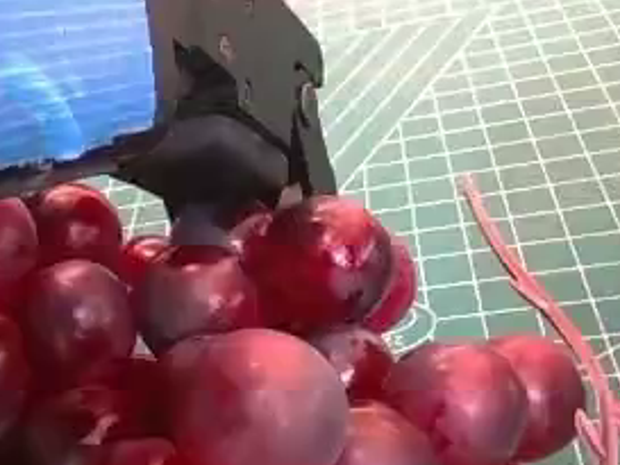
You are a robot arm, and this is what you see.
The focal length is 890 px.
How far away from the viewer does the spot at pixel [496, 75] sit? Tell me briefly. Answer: Roughly 26.0 centimetres from the viewpoint.
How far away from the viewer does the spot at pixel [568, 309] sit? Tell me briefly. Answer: Roughly 17.6 centimetres from the viewpoint.
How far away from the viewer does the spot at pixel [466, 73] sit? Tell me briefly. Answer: Roughly 26.5 centimetres from the viewpoint.
